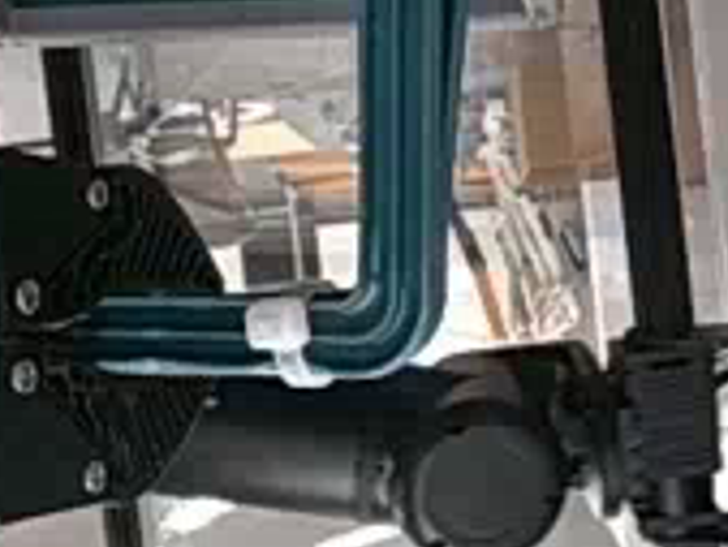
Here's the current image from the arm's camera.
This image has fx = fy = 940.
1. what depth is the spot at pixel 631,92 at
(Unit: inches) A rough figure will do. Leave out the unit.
25
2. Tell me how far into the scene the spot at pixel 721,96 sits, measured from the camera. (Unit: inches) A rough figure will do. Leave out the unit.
25
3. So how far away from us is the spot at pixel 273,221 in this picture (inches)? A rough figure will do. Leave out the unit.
34
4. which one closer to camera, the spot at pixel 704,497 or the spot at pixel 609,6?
spot at pixel 704,497
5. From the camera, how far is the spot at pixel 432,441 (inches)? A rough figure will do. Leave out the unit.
15
